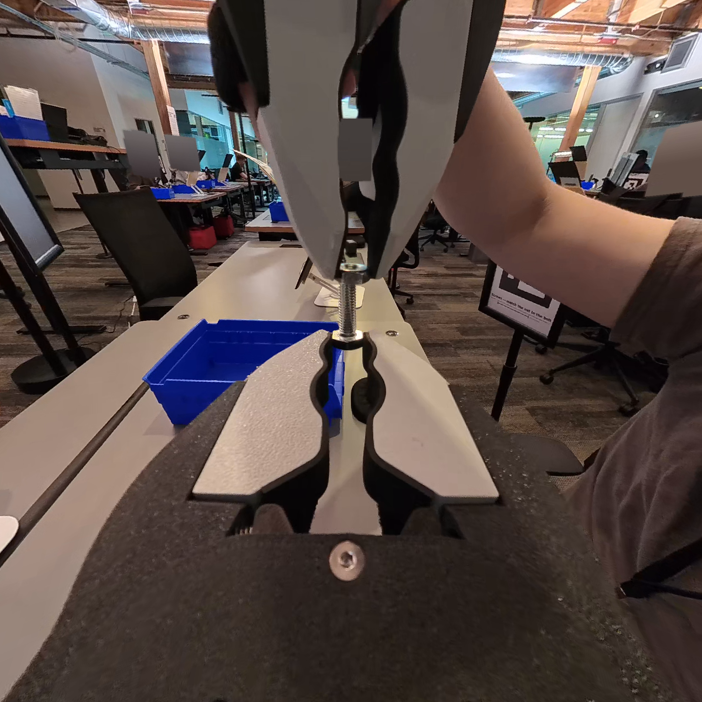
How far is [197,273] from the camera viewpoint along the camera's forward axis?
11.256 ft

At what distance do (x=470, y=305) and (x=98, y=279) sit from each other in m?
3.889

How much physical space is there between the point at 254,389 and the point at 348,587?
0.059 m

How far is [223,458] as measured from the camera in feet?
0.229

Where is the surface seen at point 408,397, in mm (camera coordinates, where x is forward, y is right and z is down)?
(90, 17, 14)

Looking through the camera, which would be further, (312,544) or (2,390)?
(2,390)

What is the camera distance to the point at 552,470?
1.885 ft

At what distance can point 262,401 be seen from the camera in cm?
8.7

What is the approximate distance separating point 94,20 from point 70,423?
6.226m

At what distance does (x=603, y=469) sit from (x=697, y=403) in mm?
139

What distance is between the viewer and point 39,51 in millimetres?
4730

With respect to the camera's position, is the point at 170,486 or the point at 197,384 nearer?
the point at 170,486

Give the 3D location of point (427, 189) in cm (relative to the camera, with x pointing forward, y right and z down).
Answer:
(11.1, 2.8, -6.0)

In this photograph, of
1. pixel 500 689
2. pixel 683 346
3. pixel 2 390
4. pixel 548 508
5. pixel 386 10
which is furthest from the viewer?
pixel 2 390

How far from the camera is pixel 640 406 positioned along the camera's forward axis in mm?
1645

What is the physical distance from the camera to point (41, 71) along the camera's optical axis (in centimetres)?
481.9

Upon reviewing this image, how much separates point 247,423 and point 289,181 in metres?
0.077

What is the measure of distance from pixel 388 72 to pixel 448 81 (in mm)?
21

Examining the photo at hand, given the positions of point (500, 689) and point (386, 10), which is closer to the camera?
point (500, 689)

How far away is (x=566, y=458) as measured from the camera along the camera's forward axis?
605 mm

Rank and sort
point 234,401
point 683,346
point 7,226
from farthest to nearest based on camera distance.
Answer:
point 7,226 → point 683,346 → point 234,401

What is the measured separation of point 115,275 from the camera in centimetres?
331.5

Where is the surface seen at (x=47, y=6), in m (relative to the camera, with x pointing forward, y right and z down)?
(4.267, -4.364, -4.934)
